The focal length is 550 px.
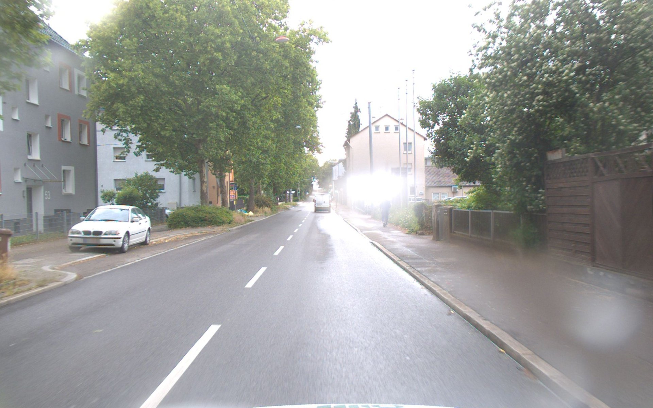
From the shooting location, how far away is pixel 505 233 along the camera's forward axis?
13575 mm

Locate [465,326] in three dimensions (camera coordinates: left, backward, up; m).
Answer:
(-1.63, -6.71, -1.47)

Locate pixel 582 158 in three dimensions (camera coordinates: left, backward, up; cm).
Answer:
(-434, -952, 70)

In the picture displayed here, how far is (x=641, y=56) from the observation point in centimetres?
1069

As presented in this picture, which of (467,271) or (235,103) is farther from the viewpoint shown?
(235,103)

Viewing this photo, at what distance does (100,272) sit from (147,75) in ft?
53.9

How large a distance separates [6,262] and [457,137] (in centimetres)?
1069

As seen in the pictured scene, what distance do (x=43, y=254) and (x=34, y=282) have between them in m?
8.14

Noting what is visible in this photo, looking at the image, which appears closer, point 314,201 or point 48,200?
point 48,200

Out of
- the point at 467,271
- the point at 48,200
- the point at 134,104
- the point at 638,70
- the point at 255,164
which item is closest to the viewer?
the point at 638,70

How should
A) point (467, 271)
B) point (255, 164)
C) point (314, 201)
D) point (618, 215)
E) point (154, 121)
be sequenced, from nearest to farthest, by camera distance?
point (618, 215) < point (467, 271) < point (154, 121) < point (255, 164) < point (314, 201)

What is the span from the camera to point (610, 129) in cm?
1052

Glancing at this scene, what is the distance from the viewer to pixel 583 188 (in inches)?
371

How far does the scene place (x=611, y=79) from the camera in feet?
34.1

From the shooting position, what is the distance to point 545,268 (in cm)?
1084

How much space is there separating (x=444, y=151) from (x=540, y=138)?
5.68 m

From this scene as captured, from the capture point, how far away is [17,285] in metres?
9.27

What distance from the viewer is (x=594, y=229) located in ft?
29.7

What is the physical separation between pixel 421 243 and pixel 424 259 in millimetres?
5518

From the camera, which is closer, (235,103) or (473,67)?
(473,67)

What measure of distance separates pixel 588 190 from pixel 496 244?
501cm

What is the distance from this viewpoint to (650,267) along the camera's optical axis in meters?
7.58

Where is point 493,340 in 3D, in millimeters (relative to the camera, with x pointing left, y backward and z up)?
(-1827, -6199, -1500)
